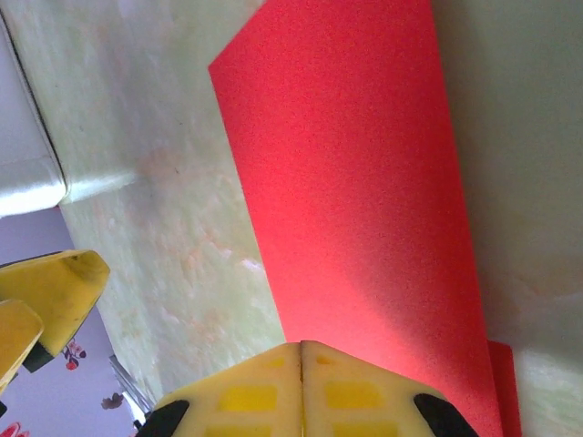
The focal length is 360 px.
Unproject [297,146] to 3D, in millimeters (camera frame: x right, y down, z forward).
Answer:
(1, -25, 119)

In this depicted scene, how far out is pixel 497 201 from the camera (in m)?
0.079

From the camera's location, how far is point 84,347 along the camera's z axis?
657 mm

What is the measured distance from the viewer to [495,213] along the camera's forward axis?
3.16 inches

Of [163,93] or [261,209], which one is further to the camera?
[163,93]

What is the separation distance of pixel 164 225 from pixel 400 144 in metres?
0.187

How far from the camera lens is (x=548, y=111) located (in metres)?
0.067

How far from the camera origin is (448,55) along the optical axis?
0.077m

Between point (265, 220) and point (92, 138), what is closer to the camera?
point (265, 220)

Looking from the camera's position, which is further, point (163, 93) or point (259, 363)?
point (163, 93)

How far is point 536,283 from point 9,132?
20.77 inches

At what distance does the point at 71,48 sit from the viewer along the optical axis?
0.880 feet

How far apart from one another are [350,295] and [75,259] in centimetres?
15.2

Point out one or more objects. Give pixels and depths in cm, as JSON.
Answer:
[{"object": "red paper", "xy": [355, 174], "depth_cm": 10.4}]

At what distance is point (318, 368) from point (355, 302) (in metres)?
0.049

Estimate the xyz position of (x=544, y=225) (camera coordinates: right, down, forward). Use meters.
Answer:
(0.052, 0.001, 0.074)

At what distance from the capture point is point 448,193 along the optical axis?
86mm

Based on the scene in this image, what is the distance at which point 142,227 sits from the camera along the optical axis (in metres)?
0.275
